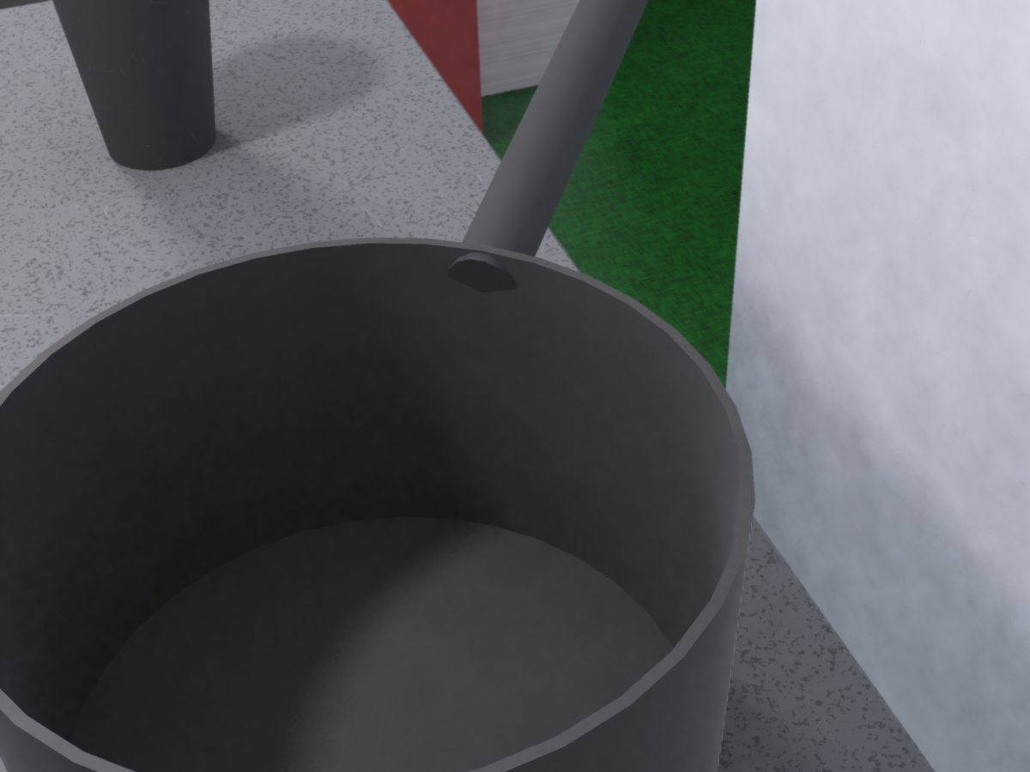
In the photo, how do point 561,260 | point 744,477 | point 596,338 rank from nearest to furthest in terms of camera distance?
point 744,477
point 596,338
point 561,260

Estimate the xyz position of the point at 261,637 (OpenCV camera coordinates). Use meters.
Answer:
(-0.080, 0.080, 0.479)

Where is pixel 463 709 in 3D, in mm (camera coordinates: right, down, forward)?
(-15, 97, 455)

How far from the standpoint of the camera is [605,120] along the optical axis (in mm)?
2336

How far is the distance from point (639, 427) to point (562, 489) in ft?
0.175

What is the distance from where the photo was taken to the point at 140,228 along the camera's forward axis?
0.667m

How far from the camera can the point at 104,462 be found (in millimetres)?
445

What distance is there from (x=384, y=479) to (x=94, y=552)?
10.0 cm

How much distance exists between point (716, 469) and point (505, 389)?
0.094 meters

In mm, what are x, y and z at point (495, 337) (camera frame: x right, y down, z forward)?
(-6, -15, 463)

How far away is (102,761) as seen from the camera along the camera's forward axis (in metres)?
0.309

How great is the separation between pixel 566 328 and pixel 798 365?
68.9cm

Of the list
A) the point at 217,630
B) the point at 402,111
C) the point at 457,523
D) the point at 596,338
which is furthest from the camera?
the point at 402,111

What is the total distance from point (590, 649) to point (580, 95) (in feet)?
0.582

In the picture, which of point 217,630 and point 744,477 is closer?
point 744,477

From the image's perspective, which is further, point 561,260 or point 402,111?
point 402,111

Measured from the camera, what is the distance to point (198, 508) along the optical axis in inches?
19.08

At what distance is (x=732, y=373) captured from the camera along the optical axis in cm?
122.8

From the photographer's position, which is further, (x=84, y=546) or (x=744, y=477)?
(x=84, y=546)

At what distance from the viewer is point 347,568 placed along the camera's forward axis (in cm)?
50.1

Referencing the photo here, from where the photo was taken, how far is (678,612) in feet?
1.507

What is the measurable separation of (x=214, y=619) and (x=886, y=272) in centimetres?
59.2

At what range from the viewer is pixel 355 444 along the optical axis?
0.497m
